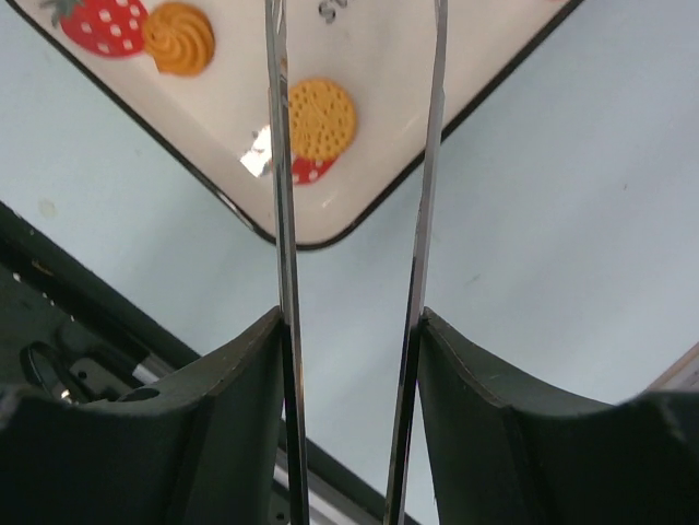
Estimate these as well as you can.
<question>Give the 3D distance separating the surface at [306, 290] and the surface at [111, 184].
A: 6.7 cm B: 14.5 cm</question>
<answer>B</answer>
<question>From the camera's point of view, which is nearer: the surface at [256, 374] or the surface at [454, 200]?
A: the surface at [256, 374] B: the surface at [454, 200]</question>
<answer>A</answer>
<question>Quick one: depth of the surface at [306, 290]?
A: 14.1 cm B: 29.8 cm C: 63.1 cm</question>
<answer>B</answer>
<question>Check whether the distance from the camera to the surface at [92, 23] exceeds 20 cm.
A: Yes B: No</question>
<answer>A</answer>
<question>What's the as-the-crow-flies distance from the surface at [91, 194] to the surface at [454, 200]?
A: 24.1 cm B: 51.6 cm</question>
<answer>A</answer>
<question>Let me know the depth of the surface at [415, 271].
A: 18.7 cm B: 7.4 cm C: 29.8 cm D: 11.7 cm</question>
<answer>C</answer>
